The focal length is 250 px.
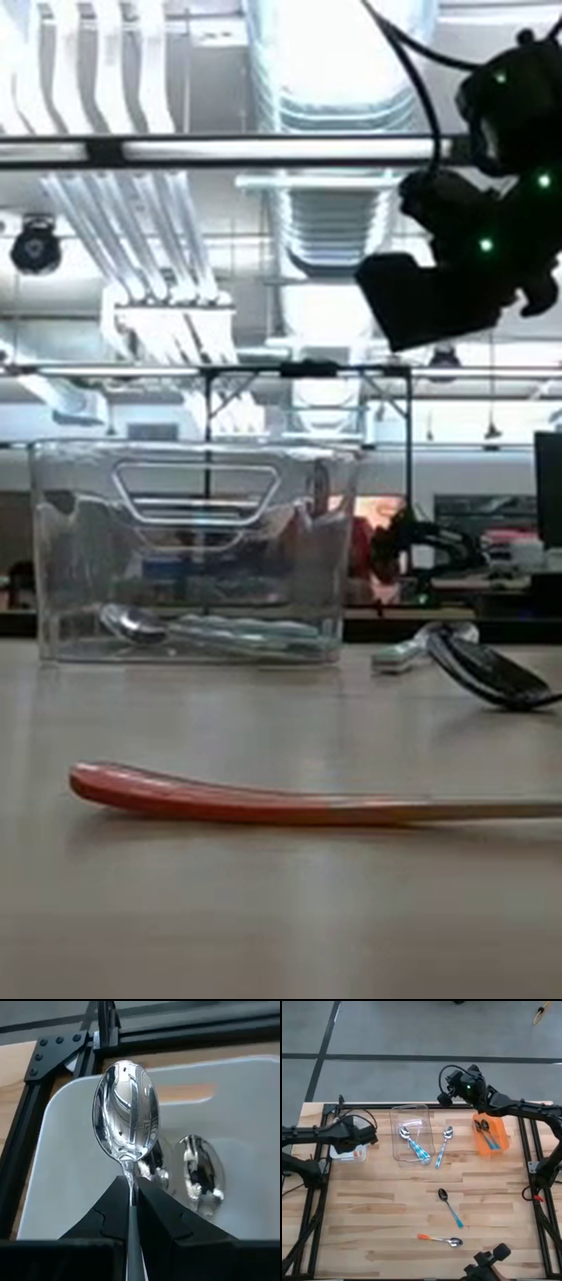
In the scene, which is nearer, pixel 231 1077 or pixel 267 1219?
pixel 231 1077

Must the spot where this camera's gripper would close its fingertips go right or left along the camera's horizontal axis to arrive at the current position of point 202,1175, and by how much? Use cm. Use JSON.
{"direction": "right", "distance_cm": 4.3}

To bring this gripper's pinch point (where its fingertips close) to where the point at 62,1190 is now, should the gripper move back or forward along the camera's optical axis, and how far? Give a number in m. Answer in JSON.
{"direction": "forward", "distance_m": 0.053}

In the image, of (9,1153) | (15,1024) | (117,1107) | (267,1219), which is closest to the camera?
(117,1107)

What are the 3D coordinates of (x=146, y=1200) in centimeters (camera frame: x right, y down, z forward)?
(0.2, 2.0, 8.3)

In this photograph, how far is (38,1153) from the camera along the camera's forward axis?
0.14 m

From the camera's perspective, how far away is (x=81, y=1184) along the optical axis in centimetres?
19.0

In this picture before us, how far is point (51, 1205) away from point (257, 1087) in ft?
0.46

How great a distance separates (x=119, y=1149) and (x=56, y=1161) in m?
0.06

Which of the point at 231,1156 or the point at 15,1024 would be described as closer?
the point at 231,1156

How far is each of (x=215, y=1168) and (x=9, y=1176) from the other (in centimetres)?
16.9

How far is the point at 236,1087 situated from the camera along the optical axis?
0.15 meters

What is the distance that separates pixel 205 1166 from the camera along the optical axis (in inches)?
6.65

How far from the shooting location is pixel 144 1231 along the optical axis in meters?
0.09

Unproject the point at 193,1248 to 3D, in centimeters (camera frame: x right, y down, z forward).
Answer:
(1.0, 2.1, 5.1)

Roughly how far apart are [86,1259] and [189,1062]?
23.6 cm

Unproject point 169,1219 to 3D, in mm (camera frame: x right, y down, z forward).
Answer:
(8, 21, 69)

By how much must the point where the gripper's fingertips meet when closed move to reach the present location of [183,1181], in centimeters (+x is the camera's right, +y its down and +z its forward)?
(3.1, 0.6, 5.7)

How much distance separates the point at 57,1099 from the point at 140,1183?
87 mm

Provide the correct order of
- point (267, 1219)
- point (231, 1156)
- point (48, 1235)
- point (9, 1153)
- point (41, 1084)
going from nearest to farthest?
1. point (48, 1235)
2. point (267, 1219)
3. point (231, 1156)
4. point (9, 1153)
5. point (41, 1084)

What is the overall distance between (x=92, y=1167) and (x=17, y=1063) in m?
0.19

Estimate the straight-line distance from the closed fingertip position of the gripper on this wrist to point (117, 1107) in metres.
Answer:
0.04

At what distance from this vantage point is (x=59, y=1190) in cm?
15.9

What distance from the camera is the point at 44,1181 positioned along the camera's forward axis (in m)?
0.14

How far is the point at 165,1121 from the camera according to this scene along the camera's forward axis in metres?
0.19

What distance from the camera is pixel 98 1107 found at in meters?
0.12

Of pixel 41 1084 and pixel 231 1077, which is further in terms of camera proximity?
pixel 41 1084
